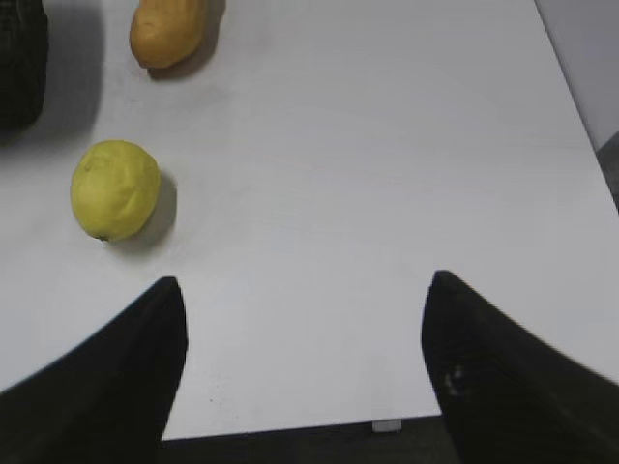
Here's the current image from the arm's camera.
**Question:** Less than 25cm from the camera: is that where the spot at x=348, y=398 is? True or false?
**Answer:** False

**Question:** the spot at x=341, y=105 vs the spot at x=50, y=394, which is further away
**Answer:** The spot at x=341, y=105

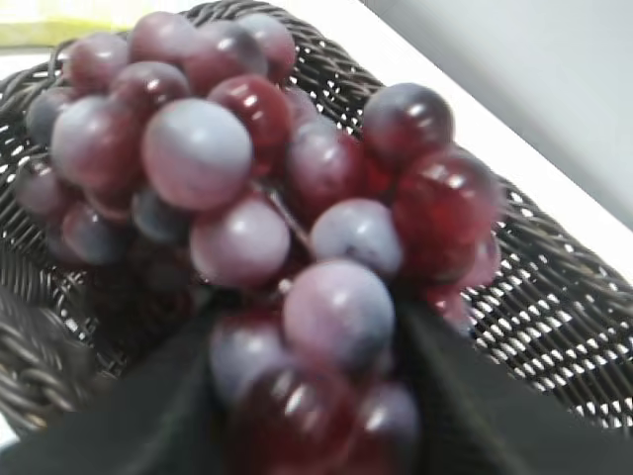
**Question:** Less than 4cm from the camera: is that where the spot at x=135, y=416 is? True or false?
**Answer:** False

**Question:** the spot at x=36, y=446 vs the spot at x=425, y=403, which is further away
**Answer:** The spot at x=425, y=403

